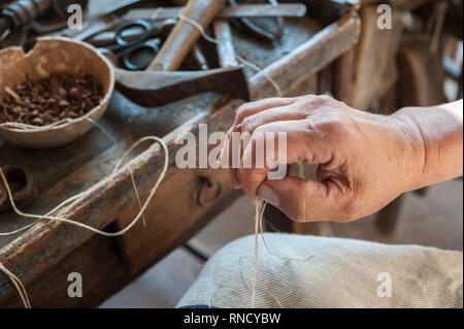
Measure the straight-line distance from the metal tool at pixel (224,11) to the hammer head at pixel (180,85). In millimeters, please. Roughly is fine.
195 millimetres
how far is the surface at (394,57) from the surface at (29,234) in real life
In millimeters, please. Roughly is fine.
835 millimetres
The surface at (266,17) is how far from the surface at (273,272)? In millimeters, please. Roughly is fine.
377 millimetres
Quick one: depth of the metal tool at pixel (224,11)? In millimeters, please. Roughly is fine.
984 millimetres
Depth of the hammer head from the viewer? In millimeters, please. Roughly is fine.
837 millimetres
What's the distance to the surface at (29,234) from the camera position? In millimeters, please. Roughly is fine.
727 millimetres
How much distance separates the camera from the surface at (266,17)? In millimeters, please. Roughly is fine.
976 millimetres
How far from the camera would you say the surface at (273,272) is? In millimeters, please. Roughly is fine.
776 millimetres
